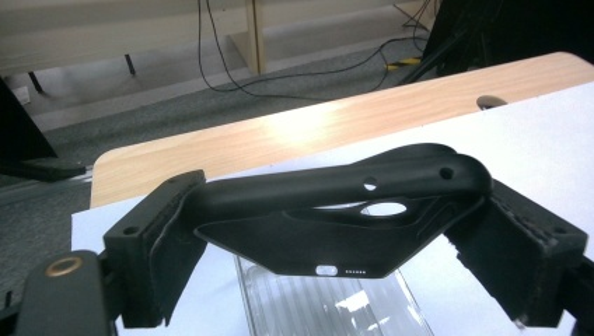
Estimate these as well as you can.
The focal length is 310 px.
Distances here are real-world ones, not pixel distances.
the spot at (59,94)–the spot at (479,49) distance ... 2.03 meters.
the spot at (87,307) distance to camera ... 0.05 meters.
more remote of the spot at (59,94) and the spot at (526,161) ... The spot at (59,94).
